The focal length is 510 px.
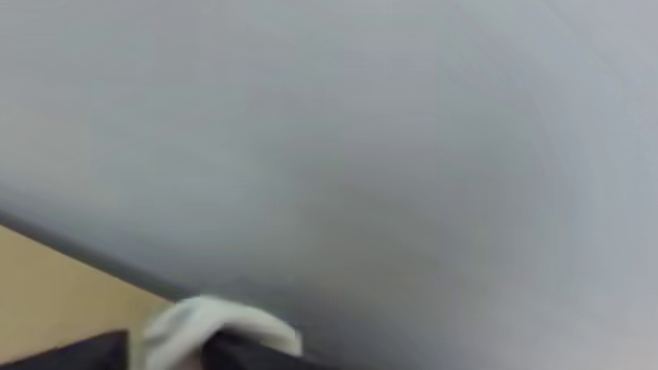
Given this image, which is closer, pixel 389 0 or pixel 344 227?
pixel 389 0

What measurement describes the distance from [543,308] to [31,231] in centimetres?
34.1

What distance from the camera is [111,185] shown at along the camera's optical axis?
0.247 m

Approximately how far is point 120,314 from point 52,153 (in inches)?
3.92

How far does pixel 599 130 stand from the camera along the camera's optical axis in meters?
0.211

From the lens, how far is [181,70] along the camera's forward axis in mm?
195

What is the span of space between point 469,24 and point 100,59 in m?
0.146

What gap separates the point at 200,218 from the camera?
0.870 feet

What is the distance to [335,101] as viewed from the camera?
0.207 m

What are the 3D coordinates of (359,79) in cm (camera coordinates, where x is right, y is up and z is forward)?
(1.3, 4.1, 19.9)

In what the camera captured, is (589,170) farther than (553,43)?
Yes

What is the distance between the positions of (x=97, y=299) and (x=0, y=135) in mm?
107

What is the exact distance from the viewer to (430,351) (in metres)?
0.369

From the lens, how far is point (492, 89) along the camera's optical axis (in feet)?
0.654

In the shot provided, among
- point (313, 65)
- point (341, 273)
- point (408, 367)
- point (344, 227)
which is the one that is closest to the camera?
point (313, 65)

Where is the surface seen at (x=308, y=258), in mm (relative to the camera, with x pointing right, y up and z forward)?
(-11, -41, 289)

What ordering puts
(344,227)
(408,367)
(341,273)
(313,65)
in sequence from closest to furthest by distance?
(313,65) < (344,227) < (341,273) < (408,367)

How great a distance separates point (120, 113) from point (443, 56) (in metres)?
0.139

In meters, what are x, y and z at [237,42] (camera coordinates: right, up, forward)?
(-0.032, 0.054, 0.185)

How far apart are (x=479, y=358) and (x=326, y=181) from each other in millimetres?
230

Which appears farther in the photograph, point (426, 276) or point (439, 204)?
point (426, 276)

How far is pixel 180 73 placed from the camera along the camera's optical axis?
0.196 m

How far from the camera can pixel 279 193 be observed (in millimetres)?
250
